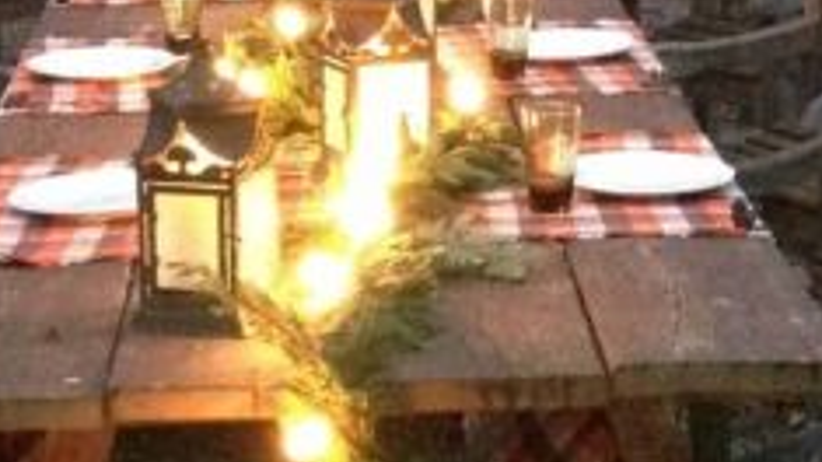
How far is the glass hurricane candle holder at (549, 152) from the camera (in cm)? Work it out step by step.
Opposite edges: (548, 92), (548, 214)
Actual size: about 20.5 cm
Size in the image = 214 - 92 = 122 px
Focal length: about 2760 px
Distance from the camera = focal length * actual size / size in the image = 2760 * 20.5 / 122 = 463.8 cm
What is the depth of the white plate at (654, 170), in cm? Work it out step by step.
Opposite edges: (574, 177), (735, 177)
Actual size: about 28.4 cm
Size in the image = 735 - 574 = 161 px
Distance from the camera = focal length * actual size / size in the image = 2760 * 28.4 / 161 = 486.9 cm
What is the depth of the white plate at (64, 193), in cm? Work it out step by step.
Opposite edges: (7, 201), (137, 190)
Actual size: about 22.9 cm
Size in the image = sqrt((137 - 7)^2 + (201 - 190)^2) = 130 px
Distance from the camera = focal length * actual size / size in the image = 2760 * 22.9 / 130 = 486.2 cm
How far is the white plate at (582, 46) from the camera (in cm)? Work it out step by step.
Opposite edges: (527, 47), (635, 40)
Actual size: about 23.4 cm
Size in the image = sqrt((635 - 527)^2 + (47 - 40)^2) = 108 px
Distance from the camera = focal length * actual size / size in the image = 2760 * 23.4 / 108 = 598.0 cm
